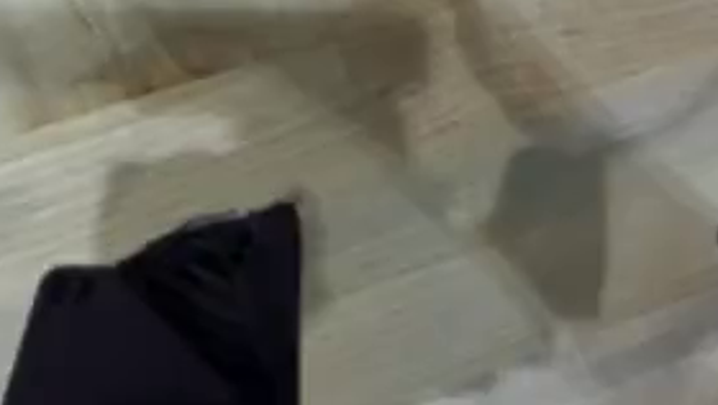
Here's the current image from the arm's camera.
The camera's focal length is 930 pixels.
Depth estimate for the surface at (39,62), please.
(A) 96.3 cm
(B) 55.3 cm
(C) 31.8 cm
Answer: C
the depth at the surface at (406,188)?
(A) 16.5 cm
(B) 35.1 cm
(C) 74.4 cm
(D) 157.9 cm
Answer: B
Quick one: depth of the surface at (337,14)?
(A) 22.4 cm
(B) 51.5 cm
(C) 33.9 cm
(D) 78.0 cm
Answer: C
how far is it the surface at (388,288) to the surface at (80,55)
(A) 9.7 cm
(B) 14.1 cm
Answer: B
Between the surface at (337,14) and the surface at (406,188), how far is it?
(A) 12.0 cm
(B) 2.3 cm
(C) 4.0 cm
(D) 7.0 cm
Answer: D
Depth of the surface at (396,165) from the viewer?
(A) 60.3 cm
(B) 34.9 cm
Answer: B
